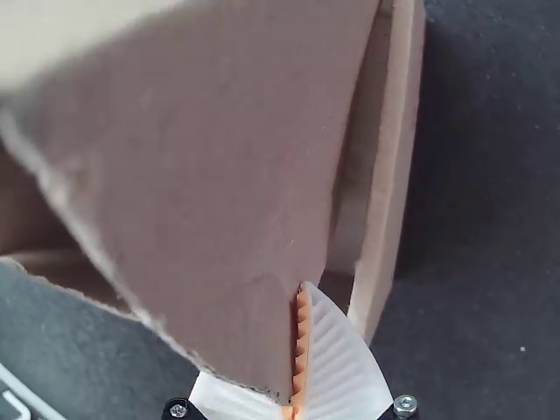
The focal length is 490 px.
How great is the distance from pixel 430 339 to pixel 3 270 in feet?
1.021

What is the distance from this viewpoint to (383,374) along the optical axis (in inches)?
9.16

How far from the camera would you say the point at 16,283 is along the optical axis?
0.314m

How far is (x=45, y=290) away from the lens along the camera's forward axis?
302mm

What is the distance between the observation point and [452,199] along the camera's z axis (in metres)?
0.206

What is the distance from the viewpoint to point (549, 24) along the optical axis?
172mm

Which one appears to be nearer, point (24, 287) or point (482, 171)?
point (482, 171)

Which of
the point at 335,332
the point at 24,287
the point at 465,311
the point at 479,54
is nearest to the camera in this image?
the point at 335,332

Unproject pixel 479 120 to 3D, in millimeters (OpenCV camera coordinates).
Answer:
(86, -45, 195)

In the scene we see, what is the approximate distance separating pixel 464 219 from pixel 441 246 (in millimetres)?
17

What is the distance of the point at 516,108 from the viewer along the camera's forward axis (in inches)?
7.39

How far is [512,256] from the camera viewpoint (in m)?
0.201

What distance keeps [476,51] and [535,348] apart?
14.7cm

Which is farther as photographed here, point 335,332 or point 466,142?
point 466,142

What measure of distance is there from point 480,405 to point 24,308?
0.324m

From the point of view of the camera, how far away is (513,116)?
0.189 m

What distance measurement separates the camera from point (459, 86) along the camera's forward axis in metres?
0.195

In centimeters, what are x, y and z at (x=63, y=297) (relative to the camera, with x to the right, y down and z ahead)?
(-15.4, 5.4, 29.7)

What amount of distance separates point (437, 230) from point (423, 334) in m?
0.053

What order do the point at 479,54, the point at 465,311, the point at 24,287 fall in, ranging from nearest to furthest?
the point at 479,54
the point at 465,311
the point at 24,287

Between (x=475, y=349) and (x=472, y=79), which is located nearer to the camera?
(x=472, y=79)

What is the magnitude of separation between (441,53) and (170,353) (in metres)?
0.224

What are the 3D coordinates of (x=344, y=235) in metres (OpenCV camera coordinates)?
(0.026, 0.007, 0.217)
